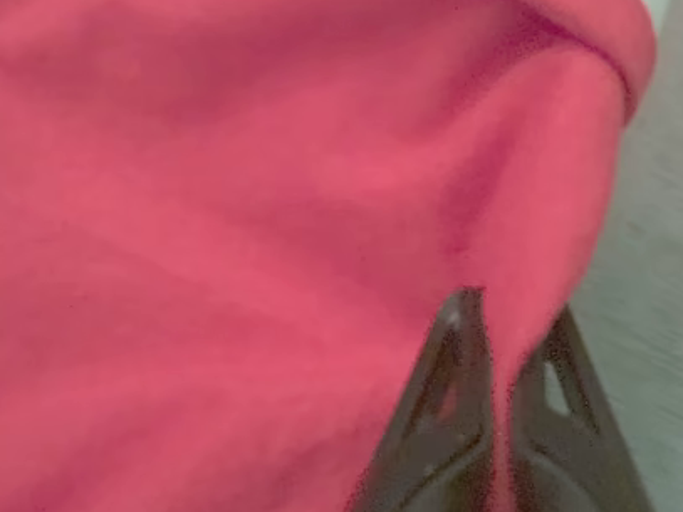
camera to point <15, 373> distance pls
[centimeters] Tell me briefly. Point <15, 373> has a depth from the camera of 12.9 centimeters.
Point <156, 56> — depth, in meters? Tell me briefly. From where the picture was taken, point <156, 56> is about 0.132 meters away.
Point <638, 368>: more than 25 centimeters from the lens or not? no
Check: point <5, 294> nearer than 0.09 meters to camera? no
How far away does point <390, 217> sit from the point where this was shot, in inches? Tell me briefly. Looking through the camera, point <390, 217> is about 4.7 inches away.
